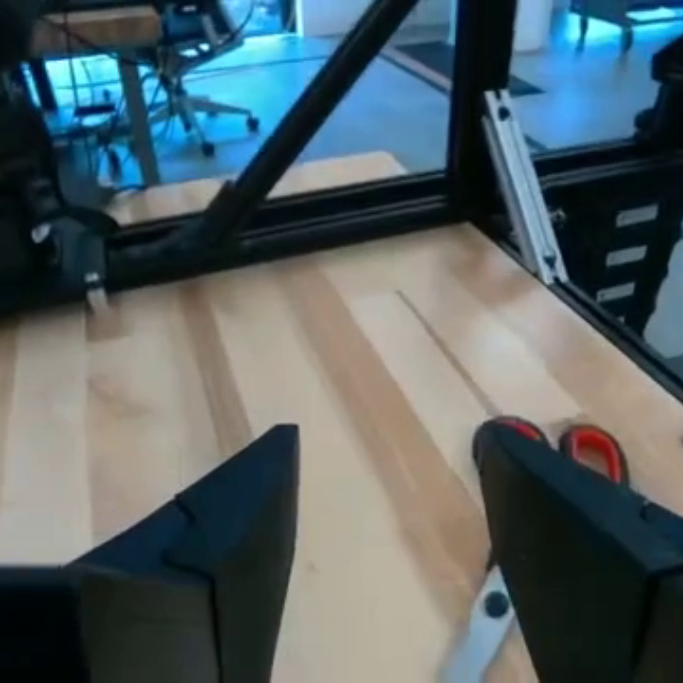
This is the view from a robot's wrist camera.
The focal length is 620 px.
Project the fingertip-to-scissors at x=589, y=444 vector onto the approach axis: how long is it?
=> 18.4 cm
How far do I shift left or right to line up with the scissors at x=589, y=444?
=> Right 11.8 cm
